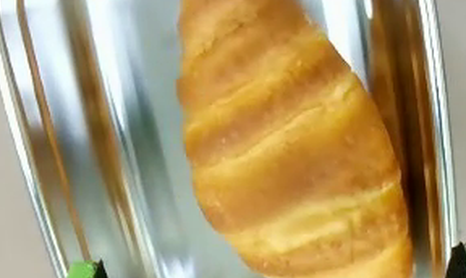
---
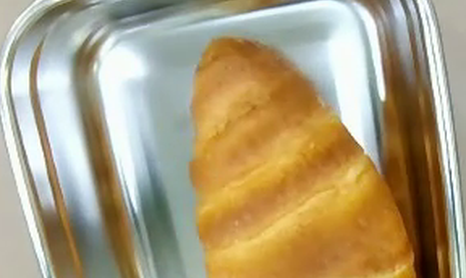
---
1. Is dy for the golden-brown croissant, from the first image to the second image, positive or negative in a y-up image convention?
negative
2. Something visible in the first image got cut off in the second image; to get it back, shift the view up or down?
down
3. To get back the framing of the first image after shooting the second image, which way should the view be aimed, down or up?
down
